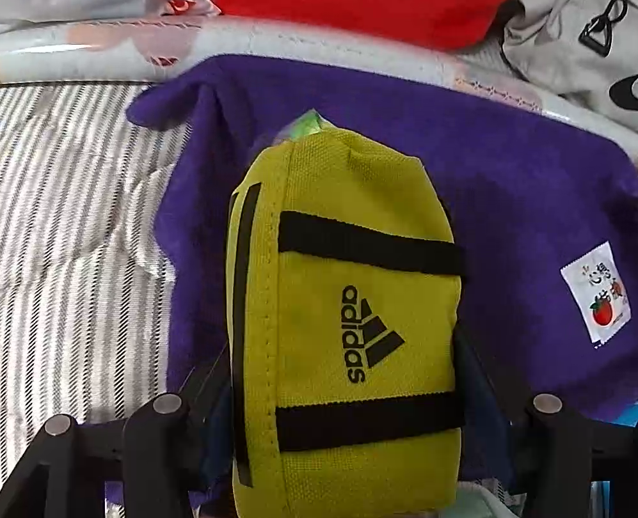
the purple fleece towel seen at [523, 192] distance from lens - 25cm
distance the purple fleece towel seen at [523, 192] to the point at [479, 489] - 20cm
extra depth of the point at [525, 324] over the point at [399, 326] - 11cm
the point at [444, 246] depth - 11cm
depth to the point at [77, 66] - 18cm
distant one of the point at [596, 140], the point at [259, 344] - the point at [596, 140]
